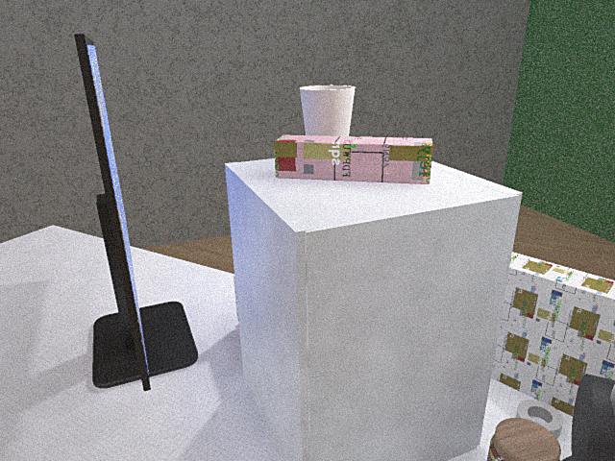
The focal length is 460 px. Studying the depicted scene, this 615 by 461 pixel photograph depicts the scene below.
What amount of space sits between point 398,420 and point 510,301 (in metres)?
0.269

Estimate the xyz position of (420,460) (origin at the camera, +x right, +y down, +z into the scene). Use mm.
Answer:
(141, 287, 569)

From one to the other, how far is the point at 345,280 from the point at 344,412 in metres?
0.159

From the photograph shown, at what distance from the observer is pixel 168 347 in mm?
808

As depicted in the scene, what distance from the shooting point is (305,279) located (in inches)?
16.22

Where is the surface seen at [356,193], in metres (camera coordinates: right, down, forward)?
(0.052, -0.040, 0.489)

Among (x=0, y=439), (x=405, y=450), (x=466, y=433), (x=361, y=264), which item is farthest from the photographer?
(x=0, y=439)

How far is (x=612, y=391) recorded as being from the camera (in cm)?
44.7

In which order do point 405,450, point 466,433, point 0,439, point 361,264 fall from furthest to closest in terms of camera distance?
point 0,439
point 466,433
point 405,450
point 361,264

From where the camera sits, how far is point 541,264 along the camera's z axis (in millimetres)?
663

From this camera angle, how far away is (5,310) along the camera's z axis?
94.9cm

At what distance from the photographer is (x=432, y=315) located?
48.7 centimetres

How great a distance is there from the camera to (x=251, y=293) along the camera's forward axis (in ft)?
1.959

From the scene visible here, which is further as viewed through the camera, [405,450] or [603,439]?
[405,450]

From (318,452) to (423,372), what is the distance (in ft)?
0.475

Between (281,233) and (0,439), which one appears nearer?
(281,233)

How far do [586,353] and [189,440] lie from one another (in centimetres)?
55.3

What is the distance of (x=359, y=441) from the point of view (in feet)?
1.681

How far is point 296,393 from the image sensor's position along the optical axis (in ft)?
1.545

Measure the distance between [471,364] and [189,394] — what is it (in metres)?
0.426

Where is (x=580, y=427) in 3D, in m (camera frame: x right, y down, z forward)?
(0.288, 0.208, 0.481)

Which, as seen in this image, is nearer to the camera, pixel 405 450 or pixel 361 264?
pixel 361 264

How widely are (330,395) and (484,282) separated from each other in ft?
0.679
